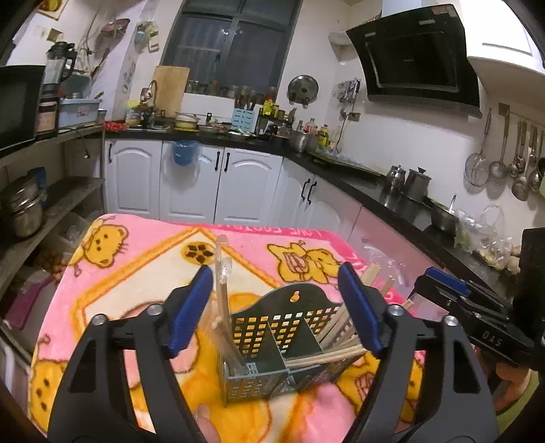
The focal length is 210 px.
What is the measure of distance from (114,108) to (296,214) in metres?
1.588

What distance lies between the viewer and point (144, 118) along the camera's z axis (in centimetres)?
109.9

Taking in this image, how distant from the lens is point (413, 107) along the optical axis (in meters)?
0.977

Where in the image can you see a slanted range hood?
(419, 55)

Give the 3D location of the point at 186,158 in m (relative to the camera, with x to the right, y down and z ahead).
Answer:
(-0.519, -0.352, 1.157)

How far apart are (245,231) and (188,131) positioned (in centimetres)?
94.0

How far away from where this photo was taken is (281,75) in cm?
162.6

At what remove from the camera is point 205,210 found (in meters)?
1.442

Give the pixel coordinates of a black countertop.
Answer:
[360,177]

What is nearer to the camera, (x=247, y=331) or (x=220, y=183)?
(x=247, y=331)

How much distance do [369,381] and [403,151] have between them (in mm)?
1272

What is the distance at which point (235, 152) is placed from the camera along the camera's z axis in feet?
4.294

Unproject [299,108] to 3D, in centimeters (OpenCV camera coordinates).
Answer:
(25.7, -102.5, 179.1)

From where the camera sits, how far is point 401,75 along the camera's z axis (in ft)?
2.876

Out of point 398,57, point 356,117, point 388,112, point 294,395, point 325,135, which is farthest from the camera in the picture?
point 325,135

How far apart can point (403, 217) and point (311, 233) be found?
312mm

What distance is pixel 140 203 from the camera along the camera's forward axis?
1260 mm

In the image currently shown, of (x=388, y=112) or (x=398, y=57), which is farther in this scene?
(x=388, y=112)

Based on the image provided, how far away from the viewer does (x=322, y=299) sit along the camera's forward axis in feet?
0.791
